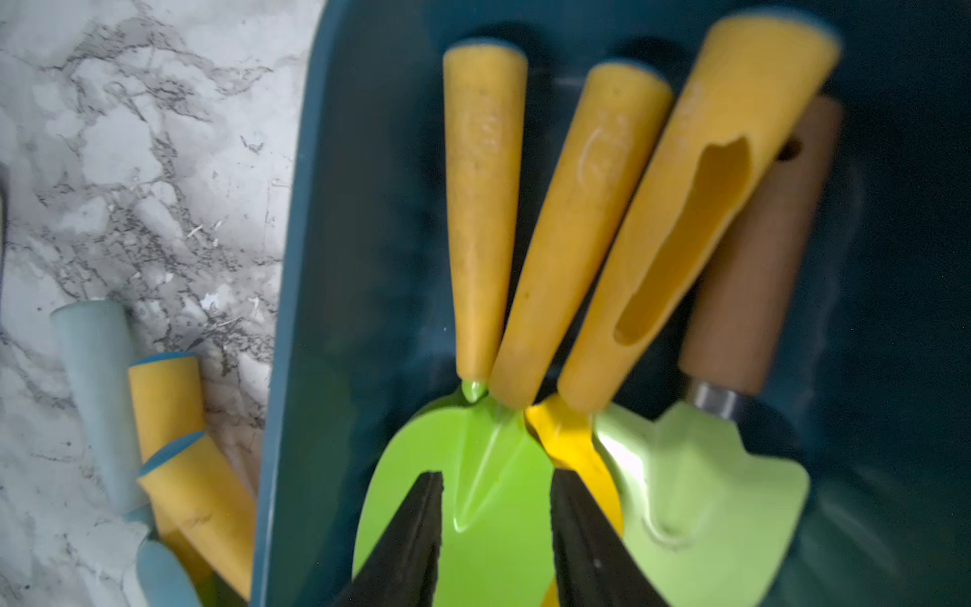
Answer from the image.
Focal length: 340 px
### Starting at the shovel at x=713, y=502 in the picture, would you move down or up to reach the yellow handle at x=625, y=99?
Up

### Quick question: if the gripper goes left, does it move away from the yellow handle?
Yes

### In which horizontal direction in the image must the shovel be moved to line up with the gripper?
Left

